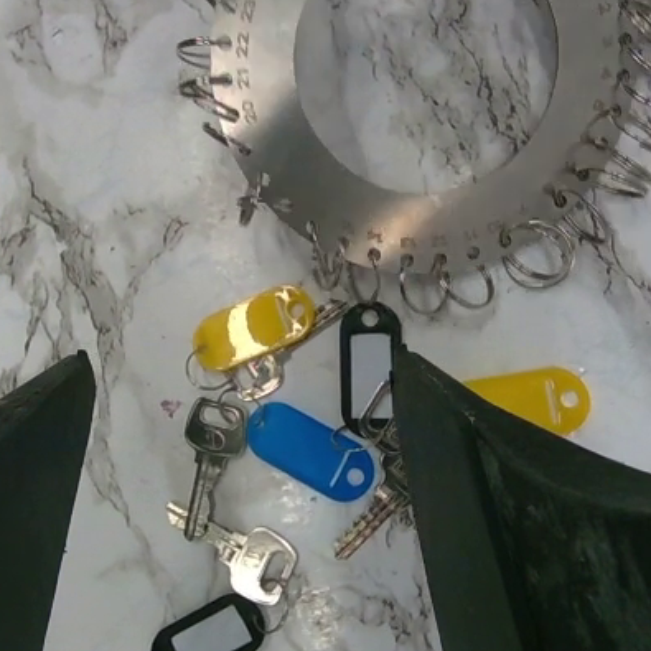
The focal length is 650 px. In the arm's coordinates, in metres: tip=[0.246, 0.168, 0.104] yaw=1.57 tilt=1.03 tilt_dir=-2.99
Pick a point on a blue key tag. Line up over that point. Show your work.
Blue key tag: pixel (289, 440)
Going straight down, the gripper lands at: (313, 371)
Error right in the image ≈ -0.009 m
Error up in the image ≈ -0.024 m
Image right, in the arm's axes = (cos(yaw), sin(yaw)) = (cos(1.57), sin(1.57)) = (0.001, 1.000)
Image up, in the arm's axes = (-sin(yaw), cos(yaw)) = (-1.000, 0.001)
Move = error right × image right + error up × image up = -0.009 × (0.001, 1.000) + (-0.024) × (-1.000, 0.001) = (0.024, -0.009) m
Goal = tip + move = (0.246, 0.168) + (0.024, -0.009) = (0.270, 0.159) m
Length of the move = √(0.024² + (-0.009)²) = 0.026 m
Lined up before the move (within 0.02 m)? 0.026 ≥ 0.02, so no
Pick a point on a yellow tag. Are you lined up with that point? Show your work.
Yellow tag: pixel (267, 322)
Going straight down, the gripper lands at: (313, 371)
Error right in the image ≈ -0.016 m
Error up in the image ≈ 0.019 m
Image right, in the arm's axes = (cos(yaw), sin(yaw)) = (cos(1.57), sin(1.57)) = (0.001, 1.000)
Image up, in the arm's axes = (-sin(yaw), cos(yaw)) = (-1.000, 0.001)
Move = error right × image right + error up × image up = -0.016 × (0.001, 1.000) + 0.019 × (-1.000, 0.001) = (-0.019, -0.016) m
Goal = tip + move = (0.246, 0.168) + (-0.019, -0.016) = (0.227, 0.152) m
Length of the move = √((-0.019)² + (-0.016)²) = 0.025 m
Lined up (within 0.02 m)? 0.025 ≥ 0.02, so no
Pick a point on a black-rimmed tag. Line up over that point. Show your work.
Black-rimmed tag: pixel (216, 635)
Going straight down, the gripper lands at: (313, 371)
Error right in the image ≈ -0.038 m
Error up in the image ≈ -0.094 m
Image right, in the arm's axes = (cos(yaw), sin(yaw)) = (cos(1.57), sin(1.57)) = (0.001, 1.000)
Image up, in the arm's axes = (-sin(yaw), cos(yaw)) = (-1.000, 0.001)
Move = error right × image right + error up × image up = -0.038 × (0.001, 1.000) + (-0.094) × (-1.000, 0.001) = (0.094, -0.038) m
Goal = tip + move = (0.246, 0.168) + (0.094, -0.038) = (0.340, 0.130) m
Length of the move = √(0.094² + (-0.038)²) = 0.101 m
Lined up before the move (within 0.02 m)? 0.101 ≥ 0.02, so no
